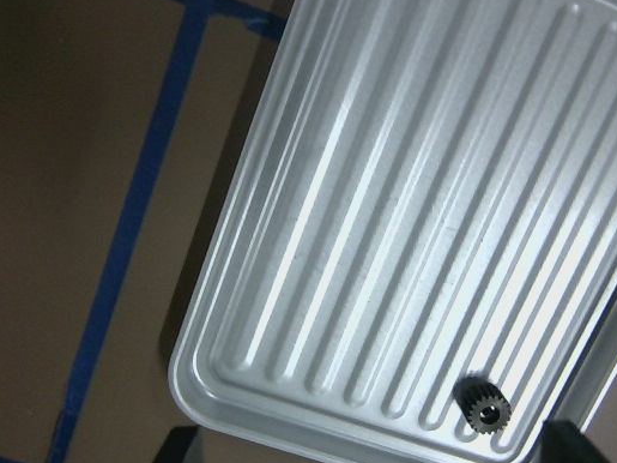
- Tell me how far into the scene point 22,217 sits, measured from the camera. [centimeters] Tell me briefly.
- Along the camera's viewing axis, point 22,217 is 24.9 cm out.
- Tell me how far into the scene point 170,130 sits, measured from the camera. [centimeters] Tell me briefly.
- Along the camera's viewing axis, point 170,130 is 24.1 cm out.
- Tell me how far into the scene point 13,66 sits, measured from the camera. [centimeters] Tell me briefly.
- Along the camera's viewing axis, point 13,66 is 23.4 cm out.
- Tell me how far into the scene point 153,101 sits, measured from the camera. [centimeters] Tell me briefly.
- Along the camera's viewing axis, point 153,101 is 23.8 cm out.
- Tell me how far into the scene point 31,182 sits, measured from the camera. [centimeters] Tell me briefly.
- Along the camera's viewing axis, point 31,182 is 24.5 cm out.
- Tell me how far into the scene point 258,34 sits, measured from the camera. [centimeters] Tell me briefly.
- Along the camera's viewing axis, point 258,34 is 23.3 cm out.
